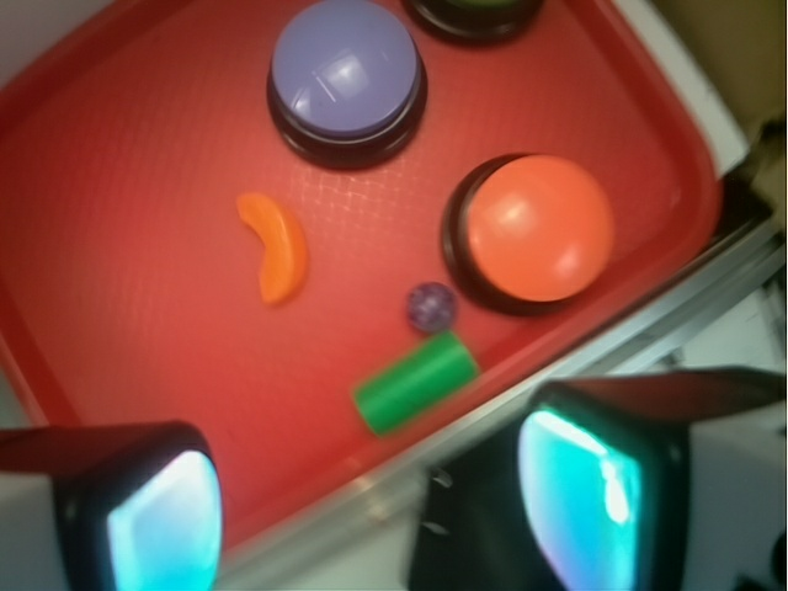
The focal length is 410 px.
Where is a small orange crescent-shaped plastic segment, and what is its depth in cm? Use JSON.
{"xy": [283, 271], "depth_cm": 21.5}
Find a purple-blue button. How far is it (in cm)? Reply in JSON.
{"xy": [346, 68], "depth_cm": 19.3}
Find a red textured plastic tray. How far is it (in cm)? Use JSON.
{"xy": [138, 129], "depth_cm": 22.7}
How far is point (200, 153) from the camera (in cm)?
22.6
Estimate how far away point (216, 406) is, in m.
0.222
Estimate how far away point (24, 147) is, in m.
0.227
